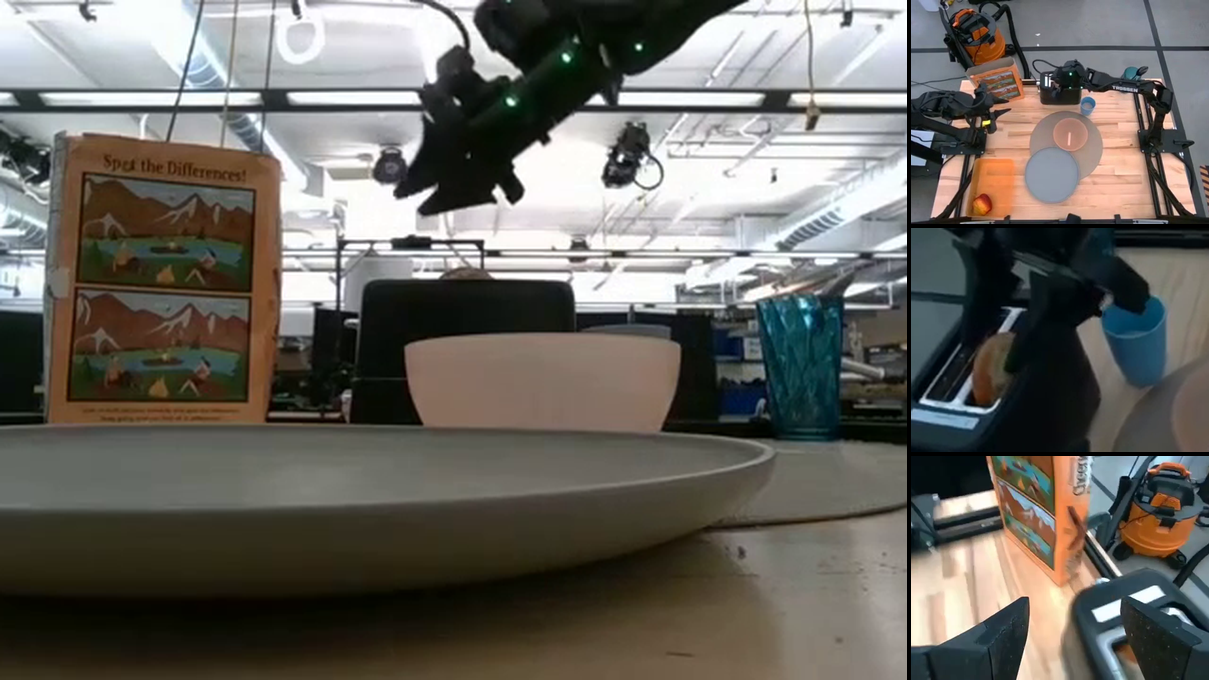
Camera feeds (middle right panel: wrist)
nearer the camera? point (928,250) or point (994,412)
Return JSON.
Answer: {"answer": "point (994,412)"}
What's the camera depth reading for the bagel located at (993,368) in centimetres? Return JSON.
Answer: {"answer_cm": 43.7}
Now find how far the bagel located at (993,368) is from point (934,299). Give it in centimetres. Return JSON.
Answer: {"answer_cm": 210.7}
How far is point (994,412) located from point (928,250) in centimetres? Return JSON.
Answer: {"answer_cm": 262.4}
What depth does the camera see point (934,299) at in centimetres? Return JSON.
Answer: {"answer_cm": 245.6}
Of the two, point (995,415) and point (1191,281), which one is farther back? Return JSON.
Answer: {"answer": "point (1191,281)"}
Tell which is farther away: point (1034,355) or point (1066,306). Return JSON.
Answer: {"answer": "point (1034,355)"}
Kindly provide the distance between point (1191,281) and point (995,415). Give it in centimetres. Return JSON.
Answer: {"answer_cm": 44.6}
